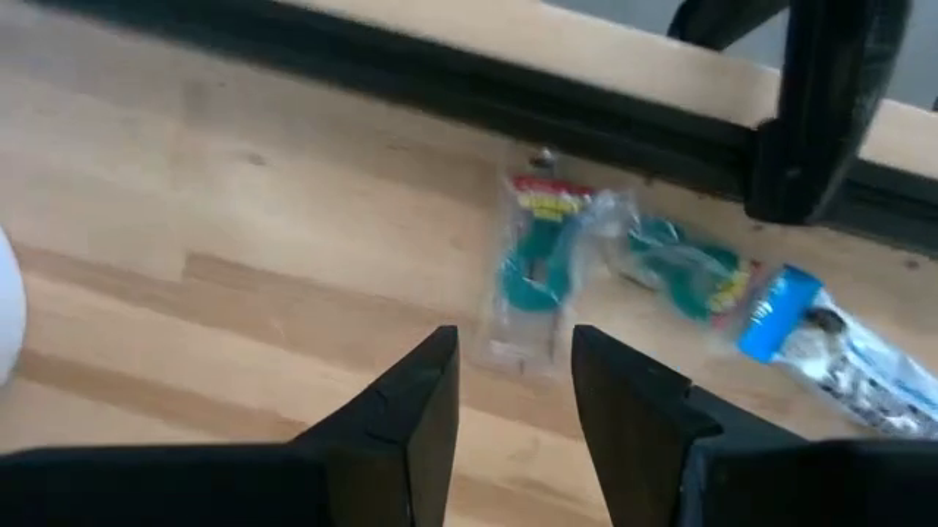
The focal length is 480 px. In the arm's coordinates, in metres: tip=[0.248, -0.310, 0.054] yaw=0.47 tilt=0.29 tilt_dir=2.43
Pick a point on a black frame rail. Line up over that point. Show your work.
Black frame rail: at (610, 126)
Where the gripper would land: (527, 301)
Gap right in the picture ≈ 0.025 m
Gap up in the picture ≈ 0.057 m
Picture right, in the arm's axes = (cos(yaw), sin(yaw)) = (cos(0.47), sin(0.47)) = (0.892, 0.453)
Picture up, in the arm's axes = (-sin(yaw), cos(yaw)) = (-0.453, 0.892)
Move = gap right × picture right + gap up × picture up = 0.025 × (0.892, 0.453) + 0.057 × (-0.453, 0.892) = (-0.004, 0.062) m
New position = tip + move = (0.248, -0.310) + (-0.004, 0.062) = (0.244, -0.248) m
Distance to move = √((-0.004)² + 0.062²) = 0.062 m
Lined up already (within 0.02 m)? 0.062 ≥ 0.02, so no
